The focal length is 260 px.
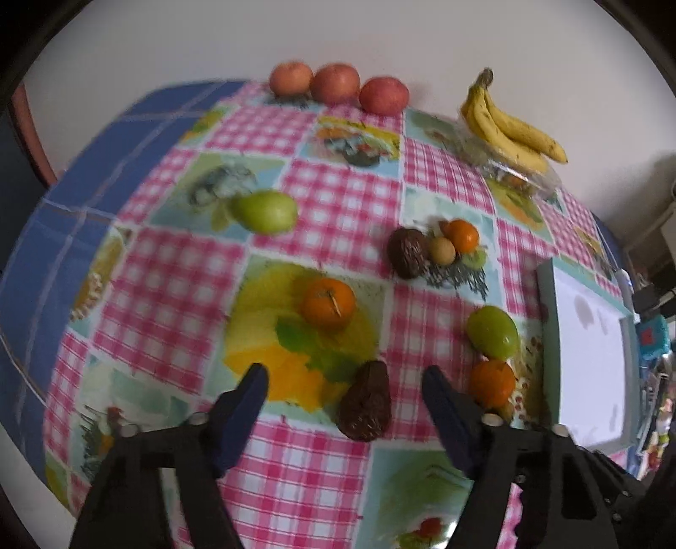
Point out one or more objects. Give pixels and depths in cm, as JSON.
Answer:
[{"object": "green pear", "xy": [266, 211], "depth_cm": 17.8}, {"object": "dark brown avocado-shaped fruit", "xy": [366, 406], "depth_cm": 13.8}, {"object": "small orange", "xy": [463, 235], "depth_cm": 20.6}]

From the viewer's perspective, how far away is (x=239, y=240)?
0.645ft

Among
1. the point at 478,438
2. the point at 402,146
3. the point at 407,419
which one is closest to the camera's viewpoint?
the point at 478,438

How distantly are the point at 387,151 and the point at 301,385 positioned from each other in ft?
0.882

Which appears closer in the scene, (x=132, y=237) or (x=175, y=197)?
(x=132, y=237)

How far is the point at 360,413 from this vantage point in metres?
0.136

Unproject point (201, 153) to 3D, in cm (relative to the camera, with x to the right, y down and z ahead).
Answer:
(-16.2, -16.5, 23.5)

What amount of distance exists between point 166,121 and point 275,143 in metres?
0.220

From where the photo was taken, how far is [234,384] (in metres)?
0.153

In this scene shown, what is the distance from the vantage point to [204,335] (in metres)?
0.162

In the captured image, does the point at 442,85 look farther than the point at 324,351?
Yes

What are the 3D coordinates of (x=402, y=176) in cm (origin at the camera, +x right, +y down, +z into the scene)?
(6.6, -13.1, 25.6)

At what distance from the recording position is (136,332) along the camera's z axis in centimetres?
15.1

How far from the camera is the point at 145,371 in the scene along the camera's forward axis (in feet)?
0.466

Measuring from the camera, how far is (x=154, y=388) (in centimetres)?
13.9

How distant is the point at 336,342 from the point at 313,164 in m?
0.183

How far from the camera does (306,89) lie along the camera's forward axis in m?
0.301

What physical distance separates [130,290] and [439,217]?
0.970ft
